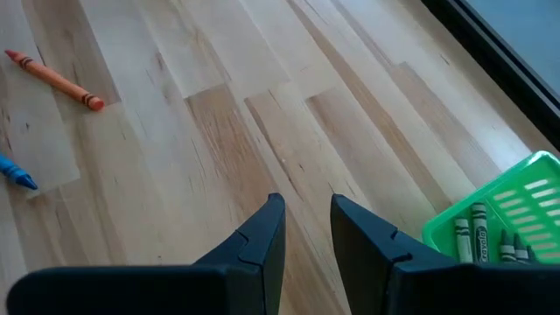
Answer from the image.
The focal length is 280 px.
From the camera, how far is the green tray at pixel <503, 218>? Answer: Approximately 218 millimeters
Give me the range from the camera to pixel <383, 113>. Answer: Approximately 249 millimeters
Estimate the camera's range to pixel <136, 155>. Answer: Approximately 211 millimeters
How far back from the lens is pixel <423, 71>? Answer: Approximately 272 millimeters
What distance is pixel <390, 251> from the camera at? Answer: Approximately 64 millimeters
